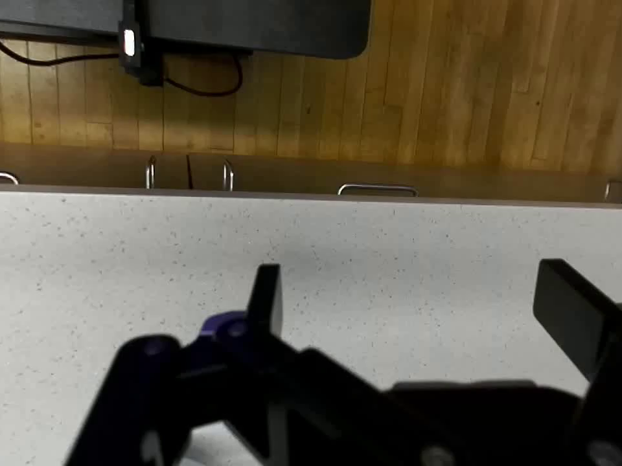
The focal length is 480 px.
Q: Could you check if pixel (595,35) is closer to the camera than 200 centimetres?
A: Yes
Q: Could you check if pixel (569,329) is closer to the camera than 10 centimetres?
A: No
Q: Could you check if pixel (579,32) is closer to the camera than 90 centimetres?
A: No
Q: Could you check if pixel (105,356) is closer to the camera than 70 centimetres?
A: Yes
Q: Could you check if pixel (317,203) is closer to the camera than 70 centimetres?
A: Yes
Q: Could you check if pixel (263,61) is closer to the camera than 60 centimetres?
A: No
